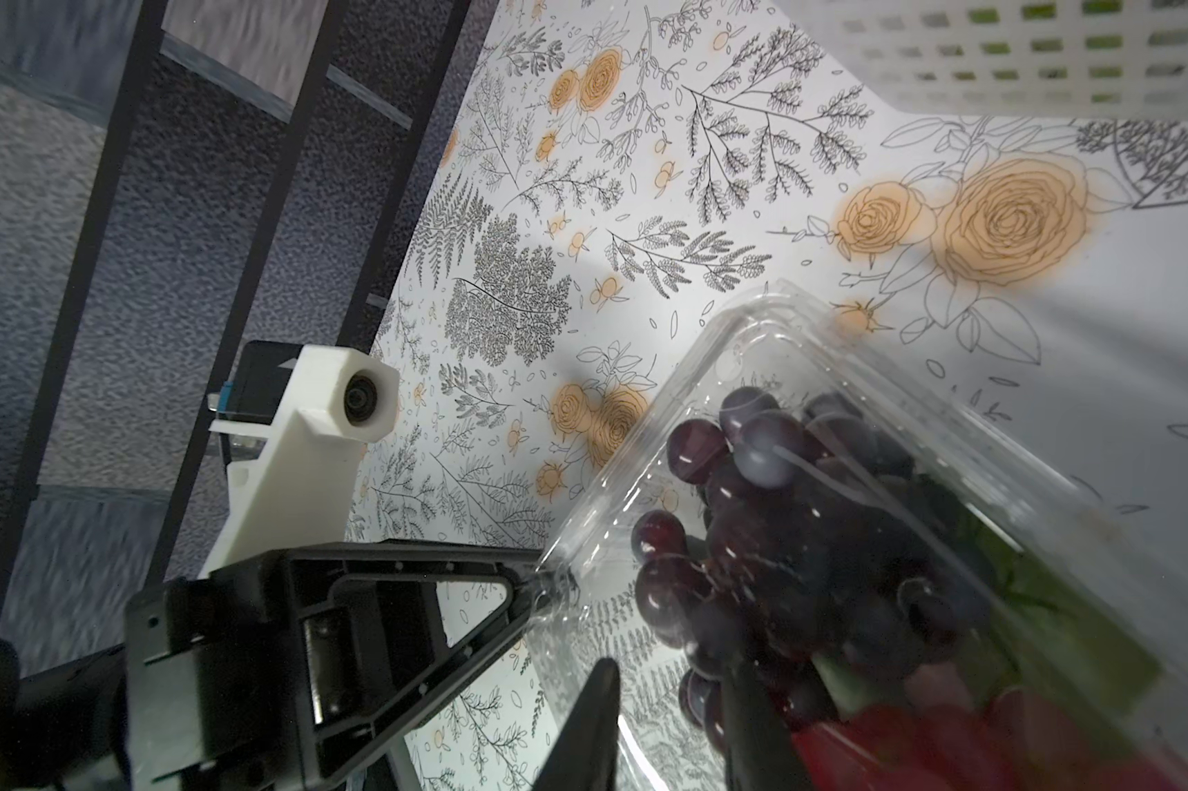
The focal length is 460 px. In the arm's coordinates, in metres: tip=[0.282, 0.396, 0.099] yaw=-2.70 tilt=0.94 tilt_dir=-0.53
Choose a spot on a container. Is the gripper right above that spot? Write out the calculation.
Container: at (1121, 625)
Going straight down, the gripper lands at: (666, 682)
Gap right in the picture ≈ 0.078 m
Gap up in the picture ≈ 0.008 m
Picture right, in the arm's axes = (cos(yaw), sin(yaw)) = (cos(-2.70), sin(-2.70)) = (-0.904, -0.427)
Picture up, in the arm's axes = (-sin(yaw), cos(yaw)) = (0.427, -0.904)
Move = gap right × picture right + gap up × picture up = 0.078 × (-0.904, -0.427) + 0.008 × (0.427, -0.904) = (-0.067, -0.041) m
New position = tip + move = (0.282, 0.396) + (-0.067, -0.041) = (0.215, 0.355) m
Distance to move = √((-0.067)² + (-0.041)²) = 0.079 m
Lined up (within 0.02 m)? 0.079 ≥ 0.02, so no
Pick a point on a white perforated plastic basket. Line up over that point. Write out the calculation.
White perforated plastic basket: at (1135, 59)
Going straight down, the gripper lands at: (666, 682)
Gap right in the picture ≈ 0.097 m
Gap up in the picture ≈ 0.127 m
Picture right, in the arm's axes = (cos(yaw), sin(yaw)) = (cos(-2.70), sin(-2.70)) = (-0.904, -0.427)
Picture up, in the arm's axes = (-sin(yaw), cos(yaw)) = (0.427, -0.904)
Move = gap right × picture right + gap up × picture up = 0.097 × (-0.904, -0.427) + 0.127 × (0.427, -0.904) = (-0.033, -0.156) m
New position = tip + move = (0.282, 0.396) + (-0.033, -0.156) = (0.249, 0.240) m
Distance to move = √((-0.033)² + (-0.156)²) = 0.159 m
Lined up already (within 0.02 m)? 0.159 ≥ 0.02, so no
